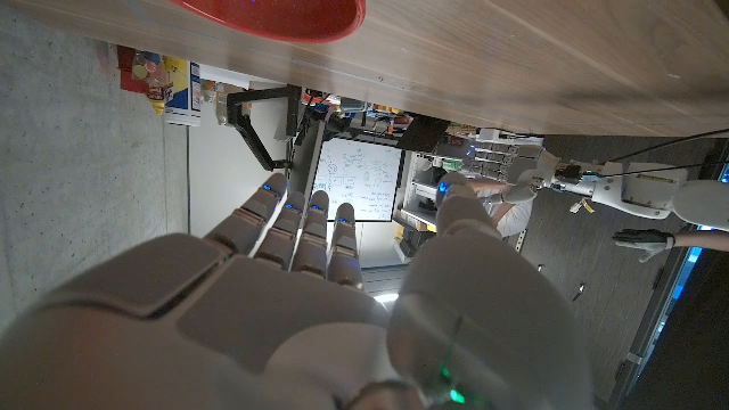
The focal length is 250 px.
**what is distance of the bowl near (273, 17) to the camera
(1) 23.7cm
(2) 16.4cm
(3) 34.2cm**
(1) 23.7cm

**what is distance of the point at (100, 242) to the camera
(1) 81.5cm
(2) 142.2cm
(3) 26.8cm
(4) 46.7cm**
(1) 81.5cm

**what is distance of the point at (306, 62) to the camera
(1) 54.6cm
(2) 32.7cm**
(1) 54.6cm

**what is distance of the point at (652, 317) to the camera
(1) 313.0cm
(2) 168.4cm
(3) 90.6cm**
(2) 168.4cm

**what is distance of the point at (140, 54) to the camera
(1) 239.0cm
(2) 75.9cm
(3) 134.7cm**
(2) 75.9cm

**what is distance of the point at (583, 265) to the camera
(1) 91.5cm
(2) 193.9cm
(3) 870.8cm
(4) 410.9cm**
(2) 193.9cm

